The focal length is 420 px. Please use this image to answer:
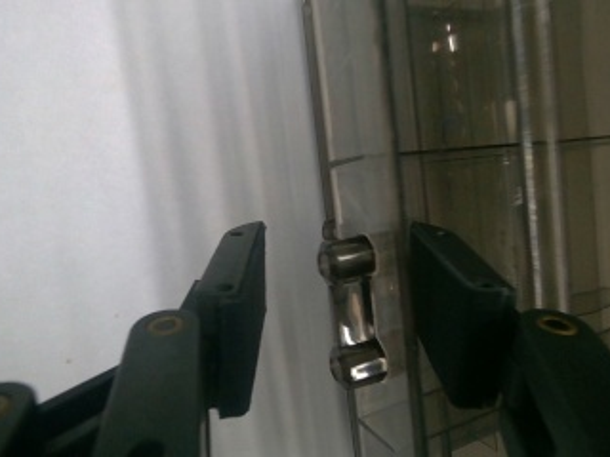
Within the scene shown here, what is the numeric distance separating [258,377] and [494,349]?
12.7 centimetres

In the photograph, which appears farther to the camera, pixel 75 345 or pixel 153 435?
pixel 75 345

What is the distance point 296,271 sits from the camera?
0.18m

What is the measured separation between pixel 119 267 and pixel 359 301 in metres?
0.10

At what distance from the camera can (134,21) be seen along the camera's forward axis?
156 mm

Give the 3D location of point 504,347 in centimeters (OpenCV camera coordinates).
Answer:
(3.5, 2.1, 7.2)

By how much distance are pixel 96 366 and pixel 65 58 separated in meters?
0.11

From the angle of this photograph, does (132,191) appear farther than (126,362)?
Yes

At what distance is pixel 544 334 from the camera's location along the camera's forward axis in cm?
6.5

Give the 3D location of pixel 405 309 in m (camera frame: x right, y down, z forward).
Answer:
(0.023, 0.019, 0.095)

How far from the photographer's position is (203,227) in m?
0.17

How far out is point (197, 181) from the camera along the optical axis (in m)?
0.17

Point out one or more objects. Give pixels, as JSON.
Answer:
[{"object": "metal drawer handle", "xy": [351, 309]}]

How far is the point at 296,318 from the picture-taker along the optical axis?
185mm

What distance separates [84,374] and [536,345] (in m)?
0.15

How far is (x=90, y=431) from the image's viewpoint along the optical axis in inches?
2.37

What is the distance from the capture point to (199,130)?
16.6 cm

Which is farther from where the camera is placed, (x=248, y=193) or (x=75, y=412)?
(x=248, y=193)
